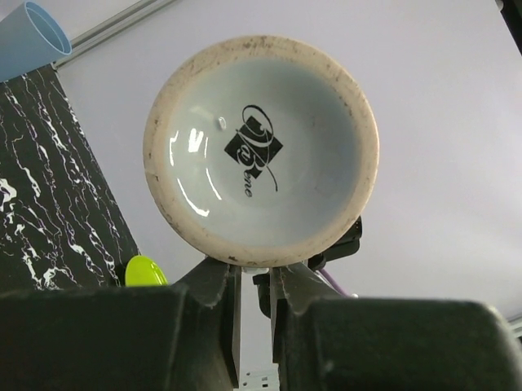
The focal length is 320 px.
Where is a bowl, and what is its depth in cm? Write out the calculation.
Position in the image: (262, 138)
Edges: (143, 151), (378, 151)
Size in pixels = 378 - 143 = 235 px
Actual size ≈ 6.7 cm
Depth = focal length · actual size / size in pixels = 320 · 6.7 / 235 = 9.1 cm
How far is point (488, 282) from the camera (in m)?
0.717
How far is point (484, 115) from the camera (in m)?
0.692
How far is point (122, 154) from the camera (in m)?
0.781
